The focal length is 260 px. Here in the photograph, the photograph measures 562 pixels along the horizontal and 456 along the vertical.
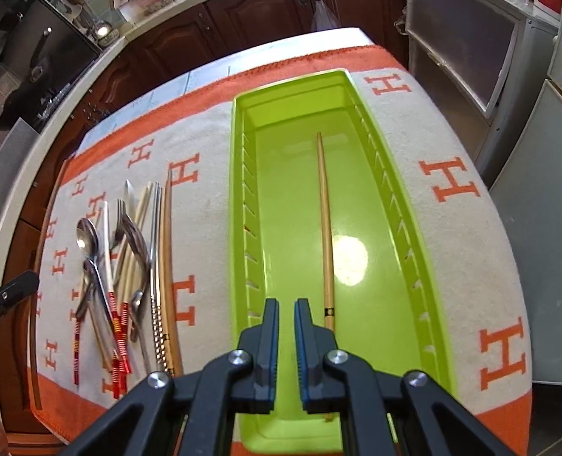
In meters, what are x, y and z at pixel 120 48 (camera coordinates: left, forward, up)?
(0.608, 0.663, 0.687)

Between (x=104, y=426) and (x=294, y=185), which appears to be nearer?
(x=104, y=426)

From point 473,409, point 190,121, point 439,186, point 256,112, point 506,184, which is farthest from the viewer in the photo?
point 506,184

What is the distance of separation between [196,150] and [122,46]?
88.7 centimetres

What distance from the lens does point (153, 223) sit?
0.849 feet

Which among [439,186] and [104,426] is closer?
[104,426]

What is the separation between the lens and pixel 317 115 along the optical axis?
0.855ft

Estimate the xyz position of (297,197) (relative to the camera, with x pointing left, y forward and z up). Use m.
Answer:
(-0.014, 0.221, 0.027)

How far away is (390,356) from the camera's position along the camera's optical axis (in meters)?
0.147

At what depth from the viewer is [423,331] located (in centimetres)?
13.7

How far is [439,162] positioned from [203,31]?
99.3cm

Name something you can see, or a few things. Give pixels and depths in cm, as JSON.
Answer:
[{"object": "green tray", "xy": [242, 210], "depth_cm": 19.0}]

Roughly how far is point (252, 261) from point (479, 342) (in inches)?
7.01

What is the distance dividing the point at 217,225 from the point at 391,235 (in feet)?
0.495

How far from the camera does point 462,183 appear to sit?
0.184m

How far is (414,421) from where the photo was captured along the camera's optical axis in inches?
1.88

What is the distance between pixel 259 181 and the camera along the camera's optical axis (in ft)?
0.788

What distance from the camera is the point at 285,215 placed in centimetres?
21.6
